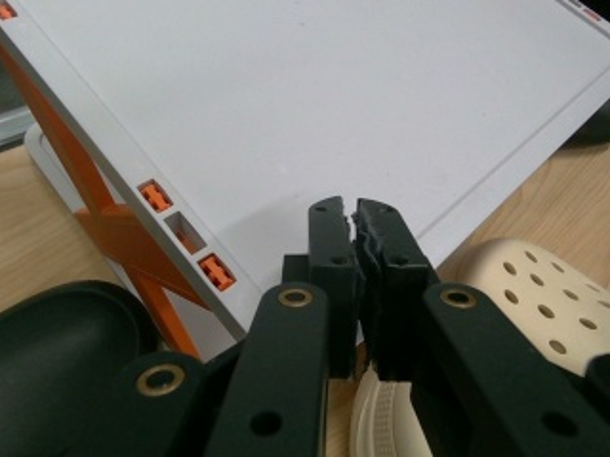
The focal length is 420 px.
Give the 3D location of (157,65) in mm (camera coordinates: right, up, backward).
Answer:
(-48, 53, -133)

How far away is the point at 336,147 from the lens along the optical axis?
13.4cm

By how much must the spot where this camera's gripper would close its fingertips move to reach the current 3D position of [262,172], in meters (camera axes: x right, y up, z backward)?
(-0.024, 0.019, -0.011)

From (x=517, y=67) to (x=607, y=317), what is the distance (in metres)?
0.163

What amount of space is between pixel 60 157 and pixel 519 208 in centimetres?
35.7

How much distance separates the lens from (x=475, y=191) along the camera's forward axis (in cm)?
13.6

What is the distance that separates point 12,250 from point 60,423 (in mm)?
123

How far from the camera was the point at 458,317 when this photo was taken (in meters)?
0.066

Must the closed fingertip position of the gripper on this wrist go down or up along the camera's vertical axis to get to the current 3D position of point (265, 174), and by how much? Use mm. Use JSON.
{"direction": "up", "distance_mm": 18}

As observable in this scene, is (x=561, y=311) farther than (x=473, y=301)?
Yes

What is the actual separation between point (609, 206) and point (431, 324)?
0.433 meters

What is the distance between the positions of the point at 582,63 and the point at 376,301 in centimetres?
18.4

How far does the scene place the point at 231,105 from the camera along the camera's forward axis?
132mm

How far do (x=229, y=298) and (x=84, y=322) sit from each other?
164mm

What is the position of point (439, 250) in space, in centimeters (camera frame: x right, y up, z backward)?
(3.9, -0.6, -12.0)

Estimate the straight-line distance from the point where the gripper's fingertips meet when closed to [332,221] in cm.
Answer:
2.2

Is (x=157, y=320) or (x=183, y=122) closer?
(x=183, y=122)

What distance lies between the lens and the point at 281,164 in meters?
0.126

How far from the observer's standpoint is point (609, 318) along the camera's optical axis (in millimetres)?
241

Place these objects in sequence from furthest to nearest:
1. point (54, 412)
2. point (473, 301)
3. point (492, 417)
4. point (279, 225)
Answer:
point (54, 412)
point (279, 225)
point (473, 301)
point (492, 417)

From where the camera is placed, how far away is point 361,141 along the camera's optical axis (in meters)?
0.138

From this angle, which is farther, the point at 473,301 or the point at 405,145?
the point at 405,145

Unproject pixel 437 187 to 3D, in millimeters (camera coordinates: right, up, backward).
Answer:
(43, 13, -135)

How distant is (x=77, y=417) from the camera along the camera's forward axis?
202 millimetres

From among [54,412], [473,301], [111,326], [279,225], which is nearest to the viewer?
[473,301]

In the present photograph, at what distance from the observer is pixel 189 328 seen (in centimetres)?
25.4

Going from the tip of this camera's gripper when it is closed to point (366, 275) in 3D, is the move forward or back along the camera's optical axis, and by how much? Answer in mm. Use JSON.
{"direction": "back", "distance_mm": 25}
